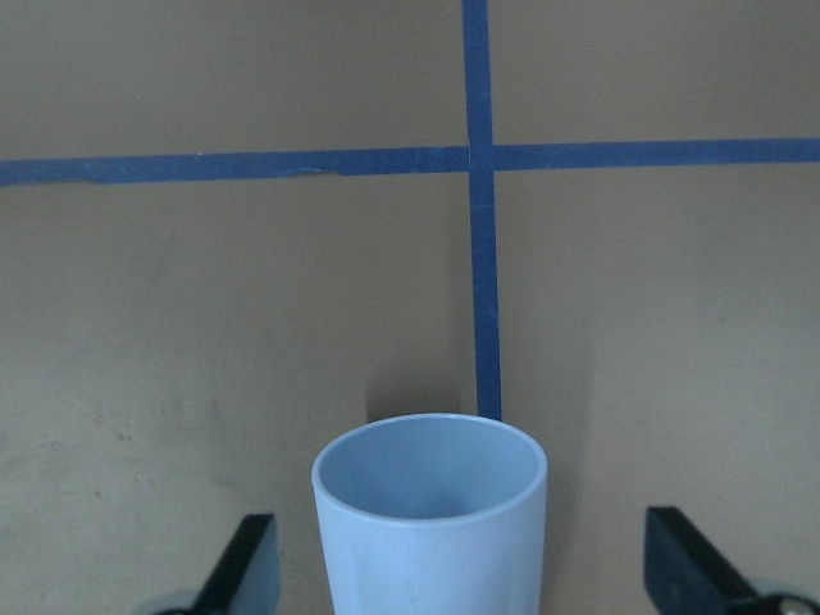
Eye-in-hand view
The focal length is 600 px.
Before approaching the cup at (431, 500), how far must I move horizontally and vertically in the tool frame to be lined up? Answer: Left 5 millimeters, down 25 millimeters
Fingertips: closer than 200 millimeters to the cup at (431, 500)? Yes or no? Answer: Yes
